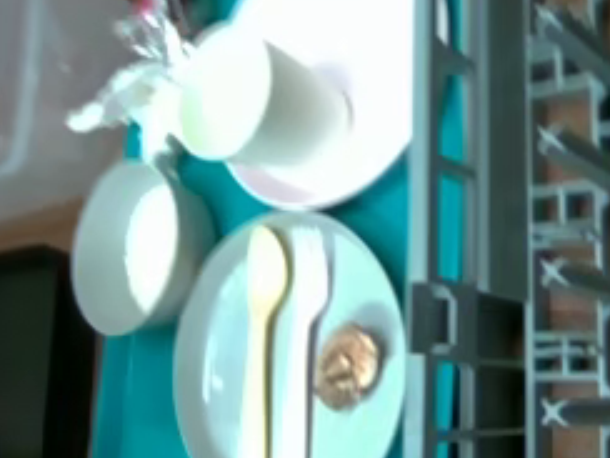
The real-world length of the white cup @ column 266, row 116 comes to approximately 9.4 cm.
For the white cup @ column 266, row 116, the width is 6.5 cm.
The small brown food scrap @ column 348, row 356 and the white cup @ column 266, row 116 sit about 14.0 cm from each other.
